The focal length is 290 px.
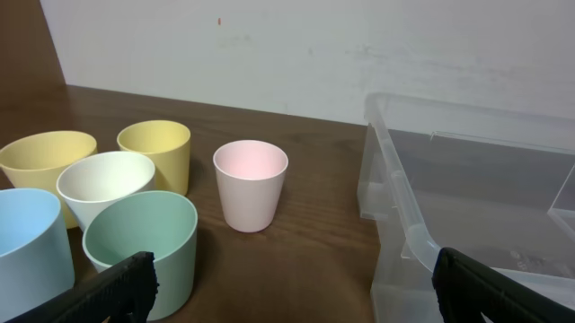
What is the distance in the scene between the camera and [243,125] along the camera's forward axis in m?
0.562

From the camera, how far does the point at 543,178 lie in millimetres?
396

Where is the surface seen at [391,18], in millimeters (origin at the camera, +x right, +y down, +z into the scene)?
(177, -251, 504)

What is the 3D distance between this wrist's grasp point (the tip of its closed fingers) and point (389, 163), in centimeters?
15.8

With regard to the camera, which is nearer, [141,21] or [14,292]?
[14,292]

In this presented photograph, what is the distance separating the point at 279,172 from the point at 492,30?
475 mm

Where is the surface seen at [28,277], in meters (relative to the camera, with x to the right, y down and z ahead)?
(-0.183, 0.081, 0.202)

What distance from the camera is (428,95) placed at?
0.563 metres

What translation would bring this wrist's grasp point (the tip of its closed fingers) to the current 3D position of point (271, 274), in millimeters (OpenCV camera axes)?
(-17, 78, 192)

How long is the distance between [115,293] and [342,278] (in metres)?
0.252

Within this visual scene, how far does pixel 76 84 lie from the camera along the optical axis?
64.9 cm

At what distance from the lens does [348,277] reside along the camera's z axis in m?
0.293

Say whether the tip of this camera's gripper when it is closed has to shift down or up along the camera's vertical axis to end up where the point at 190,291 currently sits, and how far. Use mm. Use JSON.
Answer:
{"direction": "down", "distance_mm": 82}

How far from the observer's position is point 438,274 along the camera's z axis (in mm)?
81

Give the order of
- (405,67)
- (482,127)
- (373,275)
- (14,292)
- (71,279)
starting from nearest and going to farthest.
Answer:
(14,292)
(71,279)
(373,275)
(482,127)
(405,67)

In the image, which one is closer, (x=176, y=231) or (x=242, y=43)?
(x=176, y=231)

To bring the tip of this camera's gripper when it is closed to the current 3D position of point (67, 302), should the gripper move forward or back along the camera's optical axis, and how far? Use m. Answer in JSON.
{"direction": "back", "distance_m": 0.033}

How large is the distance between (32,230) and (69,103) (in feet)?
1.383

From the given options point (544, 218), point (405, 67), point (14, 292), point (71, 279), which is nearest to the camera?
point (14, 292)

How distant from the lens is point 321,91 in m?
0.588

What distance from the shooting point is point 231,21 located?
54.2 cm

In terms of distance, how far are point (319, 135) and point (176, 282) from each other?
0.391 meters

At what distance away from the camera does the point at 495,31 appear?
1.621 feet

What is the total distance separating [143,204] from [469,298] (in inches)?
9.57

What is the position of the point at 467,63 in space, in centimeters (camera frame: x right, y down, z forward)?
(32.3, -18.0, 52.4)

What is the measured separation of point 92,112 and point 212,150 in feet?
0.881
